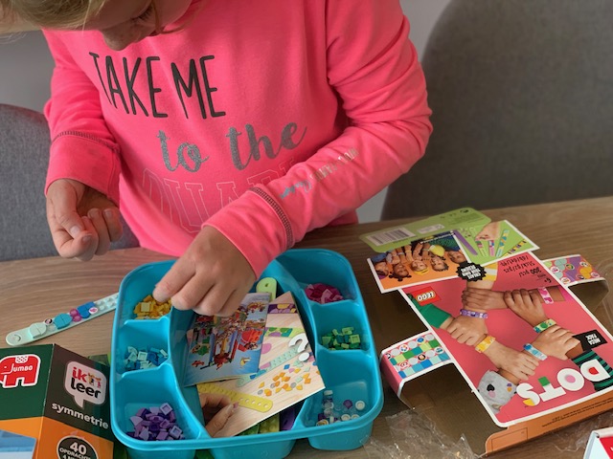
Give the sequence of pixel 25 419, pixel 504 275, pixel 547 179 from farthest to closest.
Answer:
pixel 547 179 → pixel 504 275 → pixel 25 419

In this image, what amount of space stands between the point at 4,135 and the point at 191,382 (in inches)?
19.6

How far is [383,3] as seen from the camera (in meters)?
0.60

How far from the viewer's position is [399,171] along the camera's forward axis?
0.68 m

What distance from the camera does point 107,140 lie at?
2.41 feet

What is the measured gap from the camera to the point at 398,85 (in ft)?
2.10

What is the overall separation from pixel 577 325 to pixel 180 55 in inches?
19.0

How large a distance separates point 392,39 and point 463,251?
241 mm

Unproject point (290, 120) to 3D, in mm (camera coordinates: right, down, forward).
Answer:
(-18, -128, 684)

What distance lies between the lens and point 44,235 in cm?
90

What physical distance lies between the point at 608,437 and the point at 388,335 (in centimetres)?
21

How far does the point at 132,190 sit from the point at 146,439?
0.40 metres

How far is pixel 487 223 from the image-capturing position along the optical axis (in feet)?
2.24

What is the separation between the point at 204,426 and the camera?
0.51m

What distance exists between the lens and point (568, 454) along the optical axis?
509 mm

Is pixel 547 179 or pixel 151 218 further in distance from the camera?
pixel 547 179

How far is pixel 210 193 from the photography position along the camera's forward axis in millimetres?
737

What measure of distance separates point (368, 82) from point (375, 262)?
0.65 ft

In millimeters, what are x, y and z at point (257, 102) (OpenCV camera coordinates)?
(-55, -142, 656)

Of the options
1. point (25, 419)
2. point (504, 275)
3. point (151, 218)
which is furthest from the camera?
point (151, 218)

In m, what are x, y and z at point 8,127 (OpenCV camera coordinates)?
(-0.42, -0.14, 0.82)

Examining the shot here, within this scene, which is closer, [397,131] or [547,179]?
[397,131]

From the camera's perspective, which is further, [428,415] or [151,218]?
[151,218]
